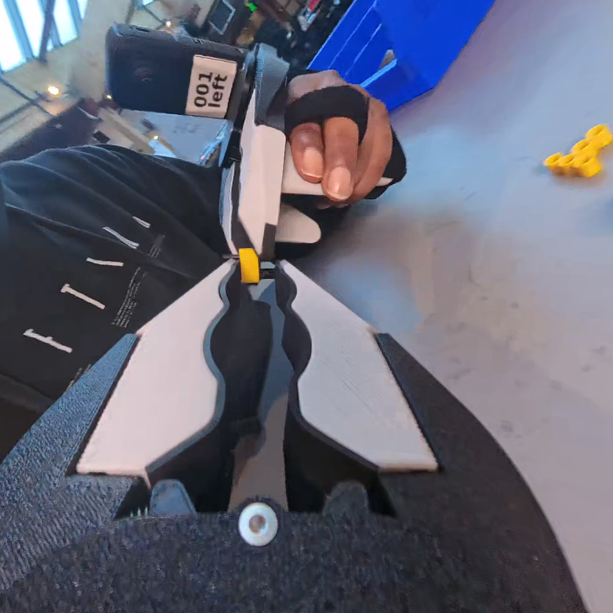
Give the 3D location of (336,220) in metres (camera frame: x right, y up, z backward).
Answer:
(0.028, 0.094, -0.386)

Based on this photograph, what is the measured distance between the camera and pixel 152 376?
78 millimetres

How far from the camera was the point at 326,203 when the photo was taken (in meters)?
0.242

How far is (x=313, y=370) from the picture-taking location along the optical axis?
85mm

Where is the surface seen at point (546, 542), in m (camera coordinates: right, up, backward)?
(0.036, -0.036, -0.059)

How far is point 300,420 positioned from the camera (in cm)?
7.3

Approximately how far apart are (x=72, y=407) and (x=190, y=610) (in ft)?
0.152

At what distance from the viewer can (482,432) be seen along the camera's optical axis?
0.075 metres

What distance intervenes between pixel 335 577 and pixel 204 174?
44.2 centimetres

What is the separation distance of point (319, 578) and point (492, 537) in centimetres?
2.9

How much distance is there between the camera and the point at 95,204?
0.308 metres

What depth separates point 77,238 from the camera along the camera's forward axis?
27.1 centimetres

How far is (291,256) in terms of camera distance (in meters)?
0.426

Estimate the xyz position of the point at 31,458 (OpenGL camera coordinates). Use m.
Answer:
(-0.051, -0.028, -0.059)

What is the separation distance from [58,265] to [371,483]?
0.290 metres

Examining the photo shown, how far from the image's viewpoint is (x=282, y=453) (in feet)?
0.764

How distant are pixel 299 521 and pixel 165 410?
35 millimetres

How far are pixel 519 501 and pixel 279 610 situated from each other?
0.044 m
